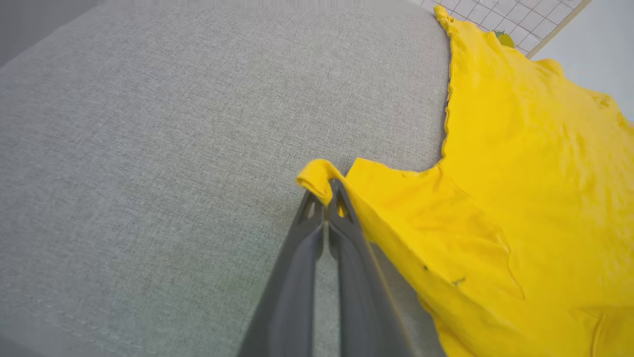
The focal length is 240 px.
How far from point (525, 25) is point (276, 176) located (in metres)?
0.988

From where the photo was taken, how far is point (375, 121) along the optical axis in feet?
0.624

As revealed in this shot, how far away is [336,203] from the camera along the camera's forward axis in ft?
0.286

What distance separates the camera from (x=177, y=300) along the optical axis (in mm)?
120

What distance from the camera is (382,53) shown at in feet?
0.780

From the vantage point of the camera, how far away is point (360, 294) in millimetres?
60

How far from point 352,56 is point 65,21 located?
247 mm

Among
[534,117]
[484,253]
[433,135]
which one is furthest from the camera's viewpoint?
[534,117]

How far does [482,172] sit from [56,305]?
276mm

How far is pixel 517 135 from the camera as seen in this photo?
213 mm

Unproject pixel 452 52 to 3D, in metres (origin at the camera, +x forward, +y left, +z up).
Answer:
(0.267, -0.152, 0.131)

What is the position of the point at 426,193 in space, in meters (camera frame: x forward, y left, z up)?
(0.167, -0.075, -0.017)

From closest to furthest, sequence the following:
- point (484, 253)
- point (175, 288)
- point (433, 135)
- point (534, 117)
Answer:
point (175, 288), point (484, 253), point (433, 135), point (534, 117)

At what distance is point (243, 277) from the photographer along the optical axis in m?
0.129

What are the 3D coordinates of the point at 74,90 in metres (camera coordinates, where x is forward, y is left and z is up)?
(0.152, 0.162, 0.052)

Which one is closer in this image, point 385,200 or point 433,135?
point 385,200

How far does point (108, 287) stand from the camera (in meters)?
0.115

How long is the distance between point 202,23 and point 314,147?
153 mm

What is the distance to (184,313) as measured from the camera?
118mm

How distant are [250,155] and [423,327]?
0.144 meters

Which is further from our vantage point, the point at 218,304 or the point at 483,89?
the point at 483,89

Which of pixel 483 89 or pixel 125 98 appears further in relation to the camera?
pixel 483 89

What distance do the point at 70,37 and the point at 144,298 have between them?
20.6cm
